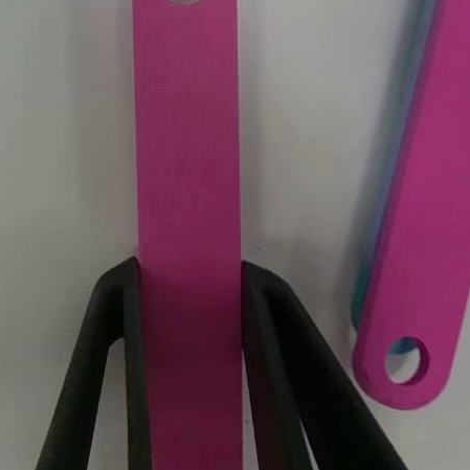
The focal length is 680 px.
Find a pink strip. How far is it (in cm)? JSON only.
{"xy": [186, 151], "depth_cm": 11.0}
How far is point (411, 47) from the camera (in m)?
0.137
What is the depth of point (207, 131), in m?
0.110
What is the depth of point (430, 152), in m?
0.126
